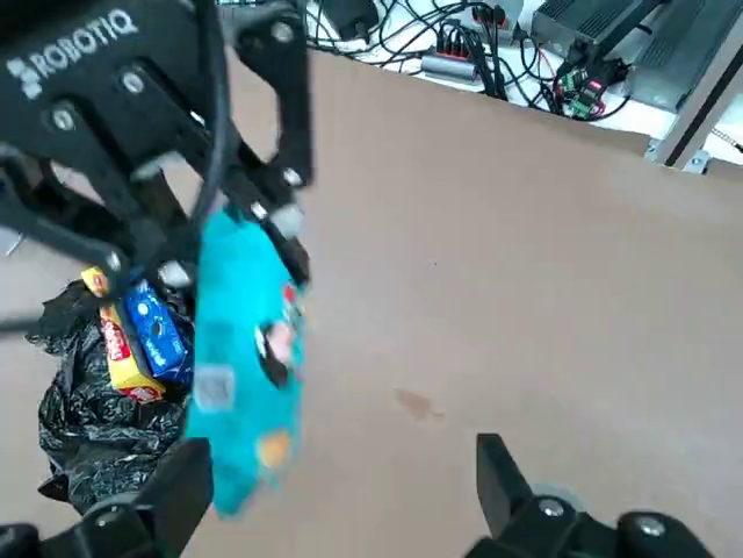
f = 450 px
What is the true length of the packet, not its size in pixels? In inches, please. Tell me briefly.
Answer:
The overall length of the packet works out to 4.3 inches.
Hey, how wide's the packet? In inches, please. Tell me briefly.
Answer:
The breadth of the packet is about 1.6 inches.
